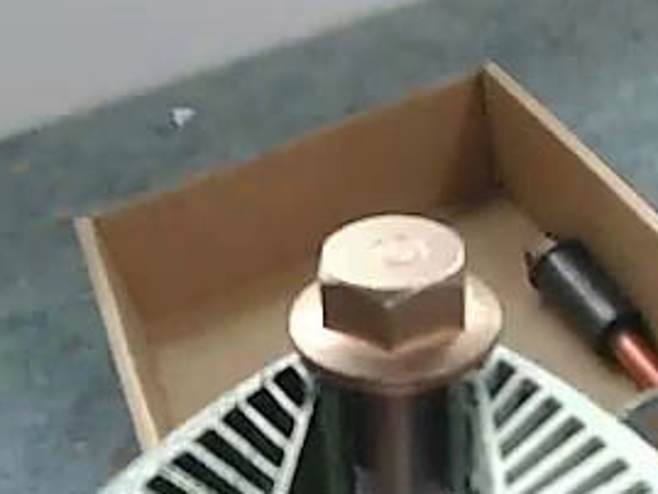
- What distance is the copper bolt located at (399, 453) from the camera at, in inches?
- Roughly 4.8 in
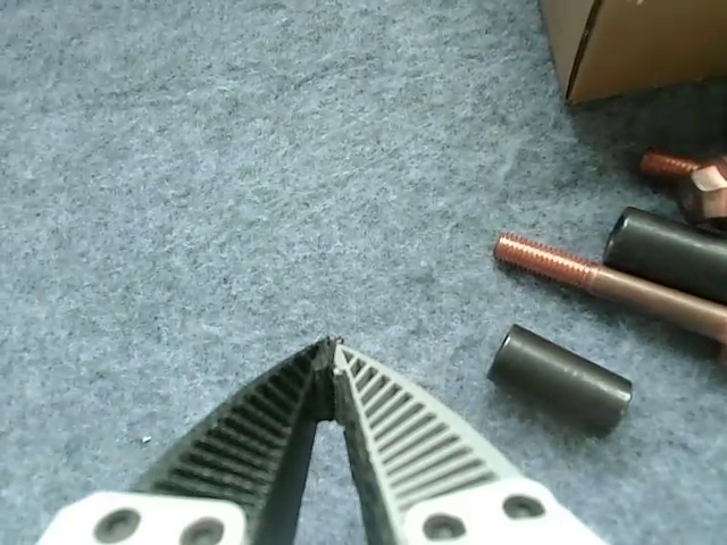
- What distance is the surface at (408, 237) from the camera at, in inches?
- Roughly 6.7 in
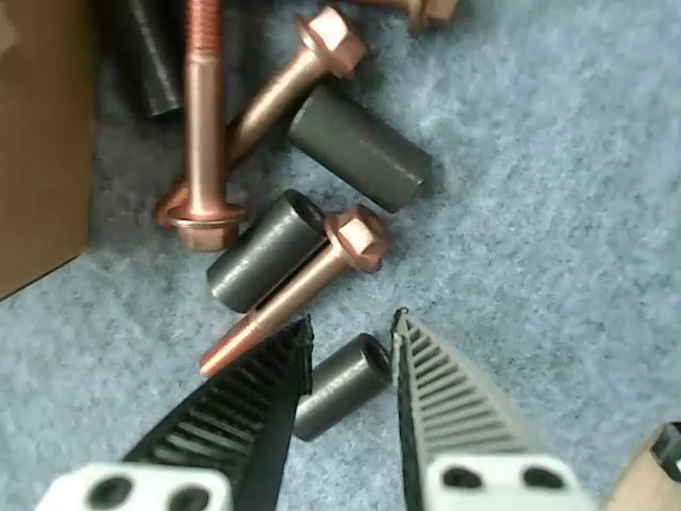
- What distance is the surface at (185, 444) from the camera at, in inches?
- Roughly 3.3 in
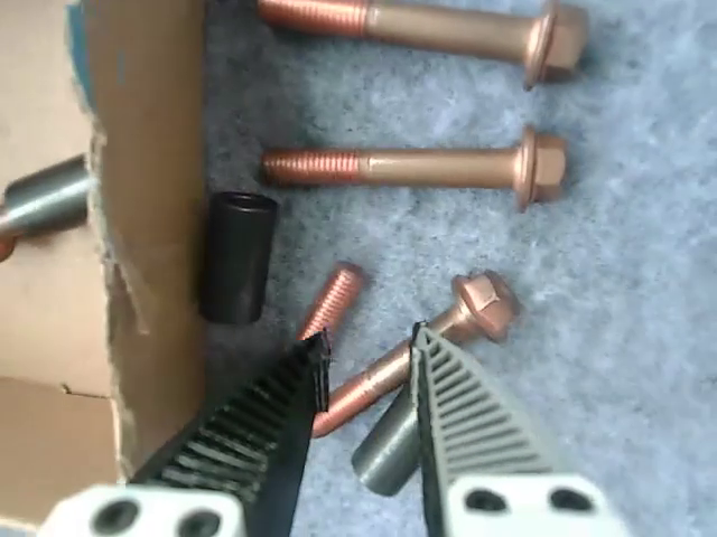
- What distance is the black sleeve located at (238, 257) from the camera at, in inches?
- Roughly 5.3 in
